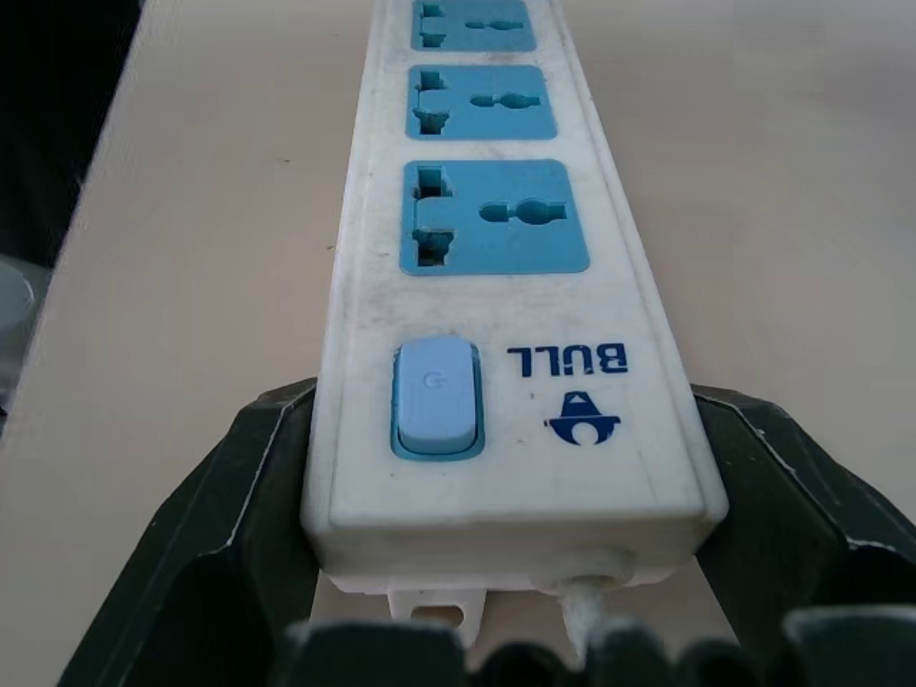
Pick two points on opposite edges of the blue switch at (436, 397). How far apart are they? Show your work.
True span ≈ 1.1 cm
Opposite edges: (394, 397), (477, 397)
Span in pixels = 477 − 394 = 83 px
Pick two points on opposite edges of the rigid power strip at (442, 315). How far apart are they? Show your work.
True span ≈ 5.6 cm
Opposite edges: (324, 355), (641, 249)
Span in pixels = √((641 − 324)² + (355 − 249)²) = 334 px
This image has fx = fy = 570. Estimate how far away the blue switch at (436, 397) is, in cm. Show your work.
Distance from the camera = focal length × true span / span in pixels = 570 × 1.1 / 83 = 7.6 cm
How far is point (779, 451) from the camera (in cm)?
6.7
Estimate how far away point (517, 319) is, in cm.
8.7
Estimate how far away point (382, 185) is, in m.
0.11
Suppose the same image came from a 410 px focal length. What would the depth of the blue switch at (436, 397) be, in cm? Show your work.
Distance from the camera = focal length × true span / span in pixels = 410 × 1.1 / 83 = 5.4 cm
